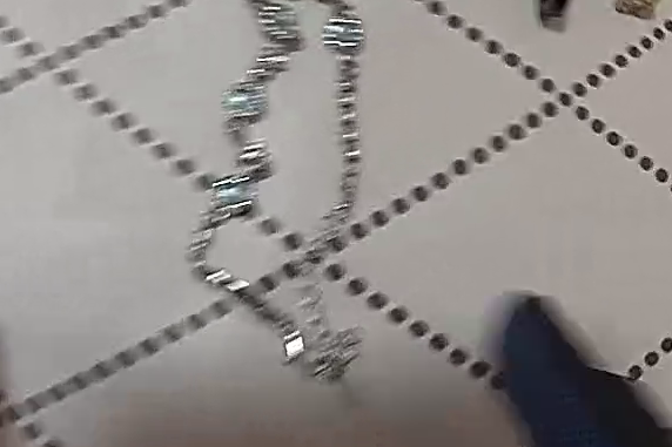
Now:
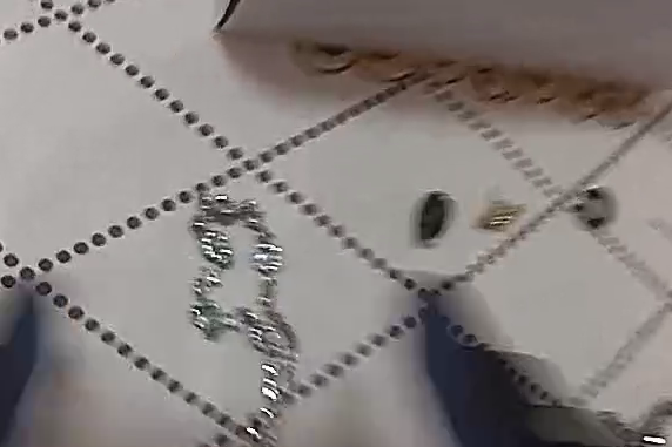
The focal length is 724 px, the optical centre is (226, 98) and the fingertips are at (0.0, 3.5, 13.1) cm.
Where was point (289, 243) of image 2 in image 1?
[371, 17]
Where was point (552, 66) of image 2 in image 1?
out of view
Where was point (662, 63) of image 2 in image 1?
out of view
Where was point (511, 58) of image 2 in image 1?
out of view
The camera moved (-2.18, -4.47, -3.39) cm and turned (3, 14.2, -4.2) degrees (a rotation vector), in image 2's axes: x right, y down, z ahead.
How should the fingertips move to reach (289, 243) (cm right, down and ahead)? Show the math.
In image 1: (371, 17)
Lens distortion: small
Without the rotation = (371, 17) rotated by (-3, -14.2, 4.2) degrees = (194, 61)
Parallax in y = 61 - 243 = -182 px
Pixels from centre = 61 - 98 = -37 px
Depth = (focal length · move down - pixels from centre · move ahead) / parallax = (724 · (-4.47) - (-37) · (-3.39)) / (-182) = (-3236.28 - 125.43) / (-182) = -3361.71 / (-182) = 18.5 cm
Right of the camera = (x - centre x) · depth / focal length = (289 - 226) · 18.5 / 724 = 1.6 cm
Down from the camera = (y - centre y) · depth / focal length = (243 - 98) · 18.5 / 724 = 3.7 cm
From the fingertips = (right, down, depth) - fingertips = (1.6, 3.7, 18.5) - (0.0, 3.5, 13.1) = (1.6, 0.2, 5.4) cm
Between the fingers? no
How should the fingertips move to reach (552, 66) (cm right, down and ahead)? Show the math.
In image 1: out of view, so can't triangulate
Estimated depth ≈ 22.1 cm
Right of the camera ≈ 10.8 cm
Down from the camera ≈ -1.0 cm
From the fingertips = (right, down, depth) - fingertips = (10.8, -1.0, 22.1) - (0.0, 3.5, 13.1) = (10.8, -4.5, 9.0) cm
Between the fingers? no
